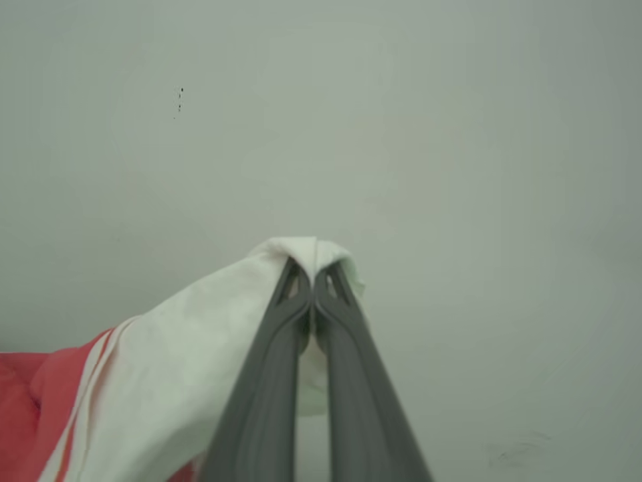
Between the point at [424, 361] and the point at [457, 175], the one more in the foreground is the point at [457, 175].
Comparing the point at [219, 225] with the point at [22, 268], the nearer to the camera is the point at [219, 225].
Seen from the camera, the point at [340, 49] lies at a depth of 13.9 in.
By my estimate, the point at [398, 308] is 19.8 in from the camera.
